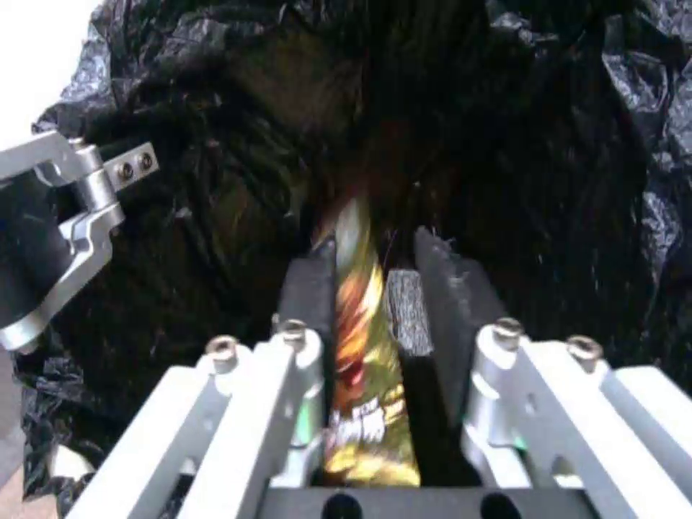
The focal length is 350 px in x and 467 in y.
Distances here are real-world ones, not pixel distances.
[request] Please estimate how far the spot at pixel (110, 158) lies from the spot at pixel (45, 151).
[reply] 3.0 cm
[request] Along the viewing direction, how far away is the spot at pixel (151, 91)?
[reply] 15.9 cm
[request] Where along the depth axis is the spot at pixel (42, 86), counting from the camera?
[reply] 40.7 cm
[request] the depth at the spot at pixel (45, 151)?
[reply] 12.0 cm
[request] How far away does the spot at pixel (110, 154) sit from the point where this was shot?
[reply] 15.1 cm
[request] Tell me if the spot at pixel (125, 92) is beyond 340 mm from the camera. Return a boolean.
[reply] false
